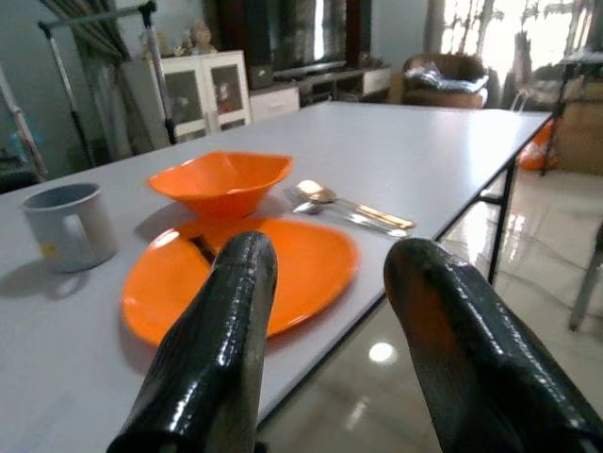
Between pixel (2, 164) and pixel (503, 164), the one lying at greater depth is pixel (2, 164).
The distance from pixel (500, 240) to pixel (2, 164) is 118.3cm.
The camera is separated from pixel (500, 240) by 99.4cm.
